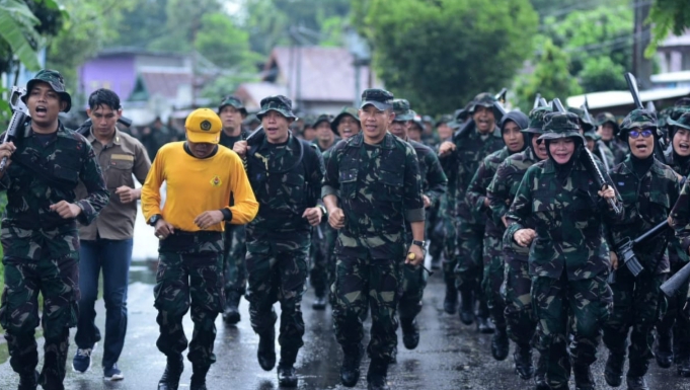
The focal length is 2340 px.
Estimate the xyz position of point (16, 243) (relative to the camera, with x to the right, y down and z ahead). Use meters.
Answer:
(-2.16, 0.32, 15.39)

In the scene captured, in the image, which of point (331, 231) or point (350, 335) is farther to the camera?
point (331, 231)

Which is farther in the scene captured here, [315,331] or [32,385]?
[315,331]

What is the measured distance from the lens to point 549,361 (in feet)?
54.8

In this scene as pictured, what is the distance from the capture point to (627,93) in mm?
41240

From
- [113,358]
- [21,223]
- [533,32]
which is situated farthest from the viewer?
[533,32]

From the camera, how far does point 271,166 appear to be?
18.9 meters

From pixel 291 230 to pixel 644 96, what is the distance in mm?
19029

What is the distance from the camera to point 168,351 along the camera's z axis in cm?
1655

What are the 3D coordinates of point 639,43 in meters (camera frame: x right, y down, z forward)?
(6.65, -3.43, 52.74)

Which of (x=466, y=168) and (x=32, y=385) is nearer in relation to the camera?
(x=32, y=385)

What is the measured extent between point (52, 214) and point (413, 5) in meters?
50.7

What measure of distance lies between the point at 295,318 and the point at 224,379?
2.84ft

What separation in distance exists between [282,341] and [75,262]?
10.0ft

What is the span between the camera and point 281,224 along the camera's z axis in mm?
18610

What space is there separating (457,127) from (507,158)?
325 inches

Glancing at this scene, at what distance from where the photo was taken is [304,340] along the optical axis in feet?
74.7

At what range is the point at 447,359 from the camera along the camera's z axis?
21.1 m

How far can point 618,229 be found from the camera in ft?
59.8

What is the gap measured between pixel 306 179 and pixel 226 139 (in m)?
5.97

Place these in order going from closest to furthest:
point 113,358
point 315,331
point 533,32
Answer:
point 113,358 < point 315,331 < point 533,32

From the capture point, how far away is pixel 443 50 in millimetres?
64556

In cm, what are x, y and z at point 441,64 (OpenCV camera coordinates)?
(264, -359, 6418)
